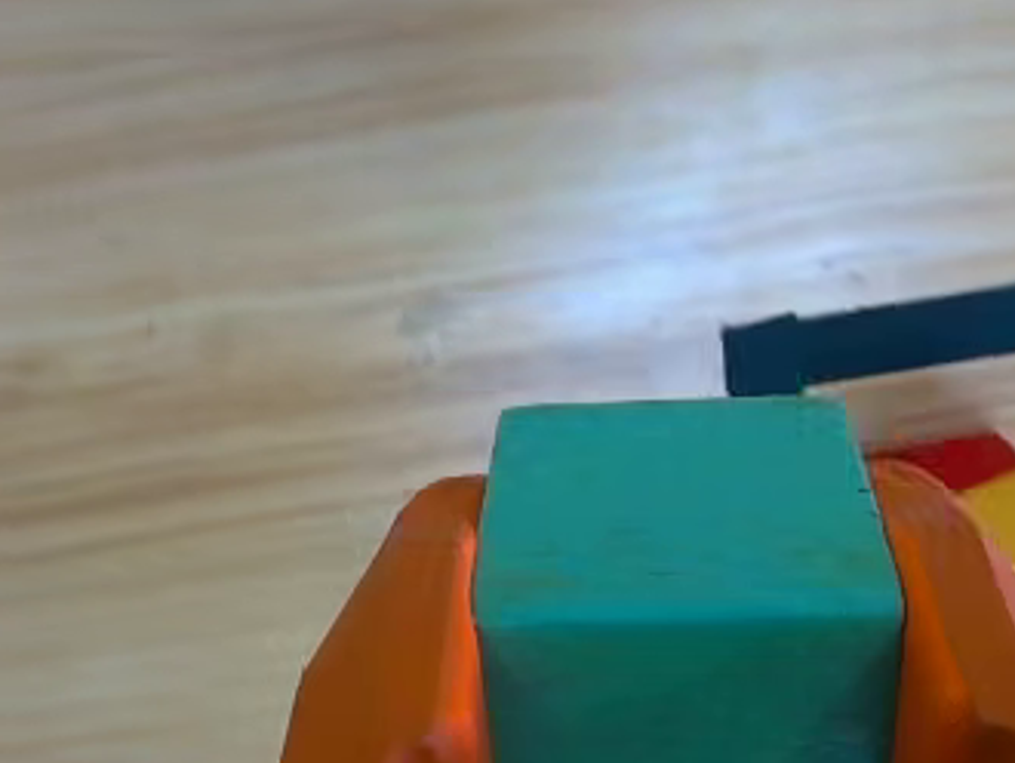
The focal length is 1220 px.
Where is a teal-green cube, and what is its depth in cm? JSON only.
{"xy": [684, 601], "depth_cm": 11.3}
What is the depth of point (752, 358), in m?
0.325
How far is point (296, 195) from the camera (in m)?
0.301
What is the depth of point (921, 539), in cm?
11.7
